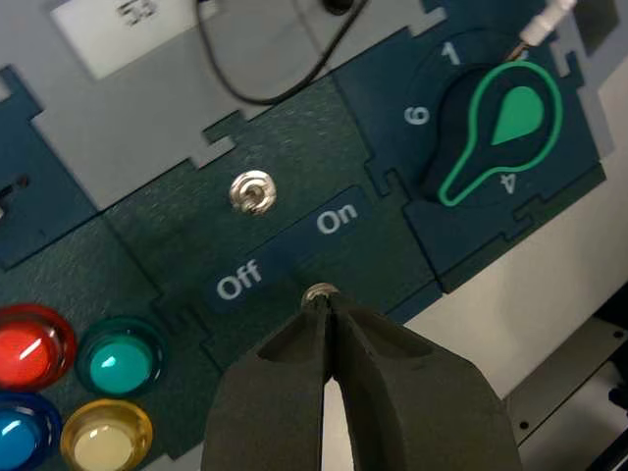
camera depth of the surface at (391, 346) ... 3.8 inches
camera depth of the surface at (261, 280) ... 7.4 inches
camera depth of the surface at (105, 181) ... 6.3 inches
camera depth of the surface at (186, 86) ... 6.4 inches
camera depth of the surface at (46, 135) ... 5.9 inches
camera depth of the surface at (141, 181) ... 6.5 inches
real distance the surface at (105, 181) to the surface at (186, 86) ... 1.9 inches
